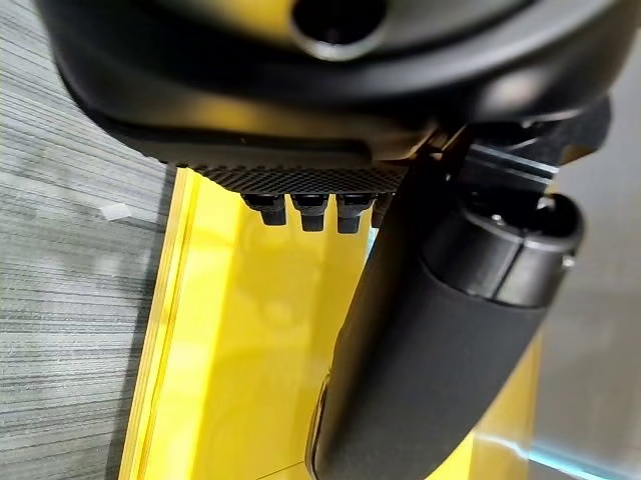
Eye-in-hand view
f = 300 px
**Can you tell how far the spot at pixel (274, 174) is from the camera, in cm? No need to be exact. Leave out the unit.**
8

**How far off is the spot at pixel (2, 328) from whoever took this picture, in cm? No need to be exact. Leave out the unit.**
41

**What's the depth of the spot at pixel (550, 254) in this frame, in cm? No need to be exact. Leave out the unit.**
6

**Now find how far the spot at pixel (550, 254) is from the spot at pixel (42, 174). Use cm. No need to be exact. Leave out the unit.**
61

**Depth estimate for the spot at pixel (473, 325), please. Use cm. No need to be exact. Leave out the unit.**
6

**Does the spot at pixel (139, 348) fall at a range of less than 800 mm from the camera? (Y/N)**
Y.

